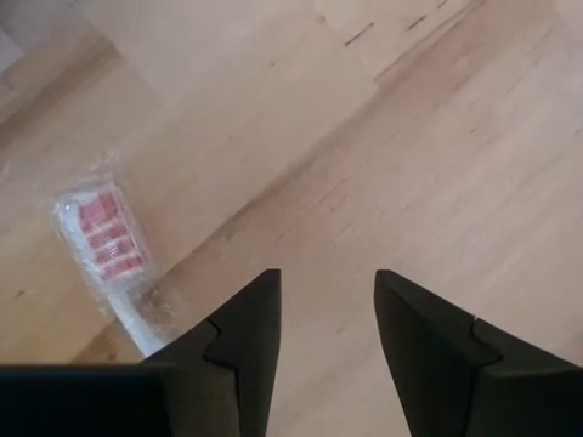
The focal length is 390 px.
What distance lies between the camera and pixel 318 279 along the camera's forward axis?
0.148 meters

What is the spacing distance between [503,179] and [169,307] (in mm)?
136

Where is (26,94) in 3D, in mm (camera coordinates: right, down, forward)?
(-95, -44, 140)

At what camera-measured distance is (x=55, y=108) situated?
141 millimetres

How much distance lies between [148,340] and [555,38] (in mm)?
191

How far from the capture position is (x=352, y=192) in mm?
148

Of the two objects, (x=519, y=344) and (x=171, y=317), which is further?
(x=171, y=317)

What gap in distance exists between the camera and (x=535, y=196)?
0.153 meters

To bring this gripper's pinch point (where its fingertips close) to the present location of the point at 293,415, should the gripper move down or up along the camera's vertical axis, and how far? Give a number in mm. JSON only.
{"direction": "down", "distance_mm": 55}

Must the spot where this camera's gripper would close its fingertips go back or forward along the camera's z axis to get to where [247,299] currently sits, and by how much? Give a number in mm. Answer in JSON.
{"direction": "back", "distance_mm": 23}

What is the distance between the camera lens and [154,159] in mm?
143

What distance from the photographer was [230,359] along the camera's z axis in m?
0.061

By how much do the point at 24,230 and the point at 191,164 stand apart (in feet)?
0.209

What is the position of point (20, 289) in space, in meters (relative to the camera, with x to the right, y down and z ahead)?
(-0.098, 0.026, 0.141)

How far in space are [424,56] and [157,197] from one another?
0.113 metres

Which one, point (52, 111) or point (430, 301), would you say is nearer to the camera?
point (430, 301)

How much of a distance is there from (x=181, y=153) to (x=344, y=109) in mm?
62

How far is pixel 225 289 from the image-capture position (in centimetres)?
14.5

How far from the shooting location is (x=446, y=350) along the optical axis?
0.065 meters

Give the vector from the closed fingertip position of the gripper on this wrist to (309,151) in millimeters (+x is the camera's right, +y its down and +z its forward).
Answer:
(-4, -45, 38)

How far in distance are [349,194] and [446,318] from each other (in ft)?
0.261

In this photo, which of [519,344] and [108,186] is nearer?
[519,344]

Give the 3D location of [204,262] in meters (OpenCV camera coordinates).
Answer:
(-0.032, 0.016, 0.145)

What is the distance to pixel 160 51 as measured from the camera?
0.143 metres

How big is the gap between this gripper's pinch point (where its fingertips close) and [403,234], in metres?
0.053
